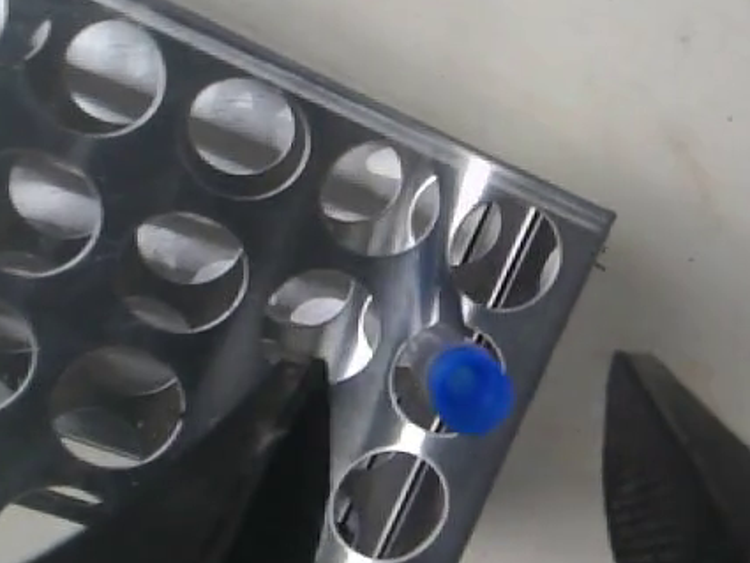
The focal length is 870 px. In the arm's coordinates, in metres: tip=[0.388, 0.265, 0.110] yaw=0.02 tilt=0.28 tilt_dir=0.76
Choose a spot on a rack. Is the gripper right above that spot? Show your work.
Rack: pixel (179, 150)
Spot straight below the gripper: (456, 384)
Error right in the picture ≈ -0.041 m
Error up in the picture ≈ 0.031 m
Picture right, in the arm's axes = (cos(yaw), sin(yaw)) = (cos(0.02), sin(0.02)) = (1.000, 0.020)
Picture up, in the arm's axes = (-sin(yaw), cos(yaw)) = (-0.020, 1.000)
Move = error right × picture right + error up × picture up = -0.041 × (1.000, 0.020) + 0.031 × (-0.020, 1.000) = (-0.042, 0.030) m
New position = tip + move = (0.388, 0.265) + (-0.042, 0.030) = (0.346, 0.295) m
Length of the move = √((-0.042)² + 0.030²) = 0.052 m
Lined up (within 0.02 m)? 0.052 ≥ 0.02, so no
